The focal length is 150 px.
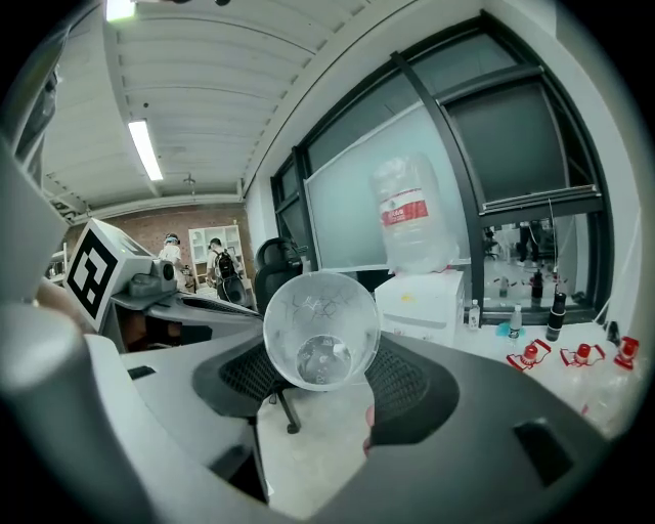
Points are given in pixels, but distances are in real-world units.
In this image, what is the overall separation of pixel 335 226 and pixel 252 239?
2287 mm

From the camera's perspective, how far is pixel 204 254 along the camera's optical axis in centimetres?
261.6

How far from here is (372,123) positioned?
113.9 cm

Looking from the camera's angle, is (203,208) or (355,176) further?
(203,208)

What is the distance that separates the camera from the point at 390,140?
1.035 meters

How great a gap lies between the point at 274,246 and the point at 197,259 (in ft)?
9.423

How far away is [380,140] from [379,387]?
1.558 meters

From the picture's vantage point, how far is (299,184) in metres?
1.976

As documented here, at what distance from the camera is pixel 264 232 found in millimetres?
2630

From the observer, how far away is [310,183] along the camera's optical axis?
194.3cm

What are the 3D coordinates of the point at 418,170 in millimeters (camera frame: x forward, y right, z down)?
(440, 316, -300)

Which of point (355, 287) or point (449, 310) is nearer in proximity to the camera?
point (355, 287)

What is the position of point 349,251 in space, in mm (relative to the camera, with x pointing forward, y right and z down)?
(1637, 255, -75)

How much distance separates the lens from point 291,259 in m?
0.802

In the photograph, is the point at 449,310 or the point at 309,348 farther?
the point at 449,310

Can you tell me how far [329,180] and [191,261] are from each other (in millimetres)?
3005

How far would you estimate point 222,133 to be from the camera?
1540 mm

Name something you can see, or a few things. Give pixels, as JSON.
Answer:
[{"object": "clear cup", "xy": [322, 331]}]
